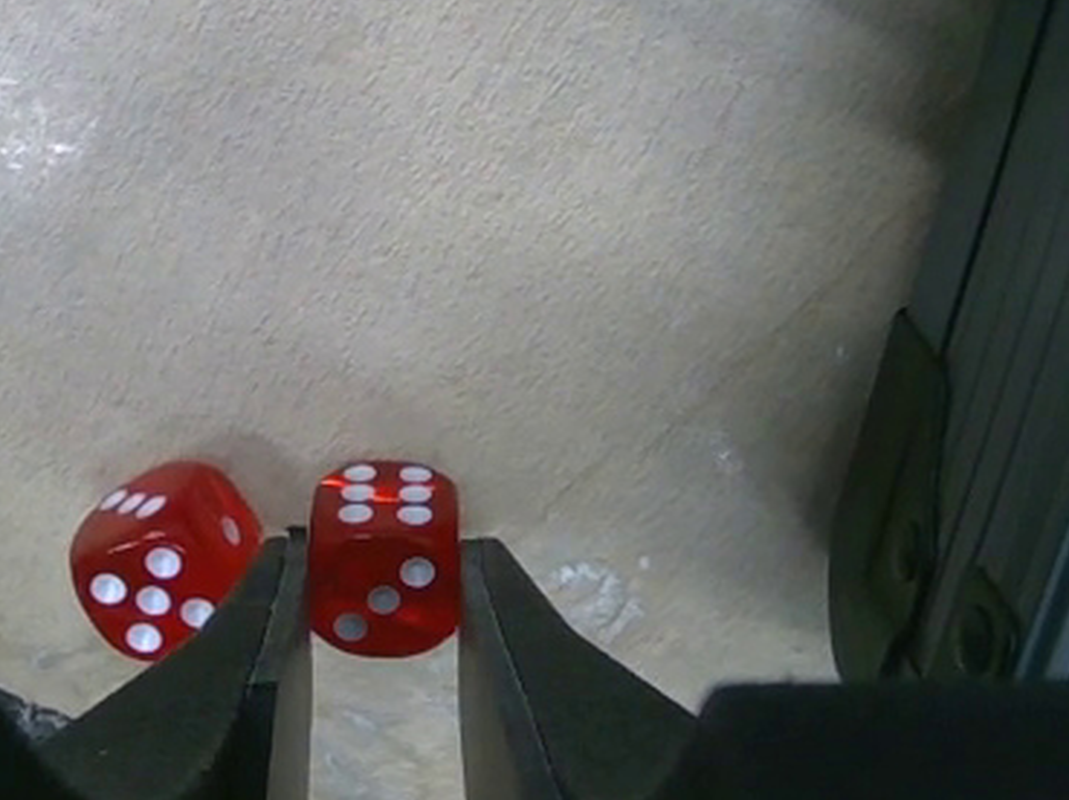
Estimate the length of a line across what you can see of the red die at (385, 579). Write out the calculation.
True span ≈ 2.3 cm
Edges: (385, 462), (385, 656)
Span in the image = 656 - 462 = 194 px
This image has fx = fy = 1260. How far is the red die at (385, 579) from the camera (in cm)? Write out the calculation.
Distance = focal length · true span / span in the image = 1260 · 2.3 / 194 = 14.9 cm
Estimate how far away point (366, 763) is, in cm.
17.5
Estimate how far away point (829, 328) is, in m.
0.151
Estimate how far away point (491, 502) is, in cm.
16.0
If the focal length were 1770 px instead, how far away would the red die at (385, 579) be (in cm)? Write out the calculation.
Distance = focal length · true span / span in the image = 1770 · 2.3 / 194 = 21.0 cm
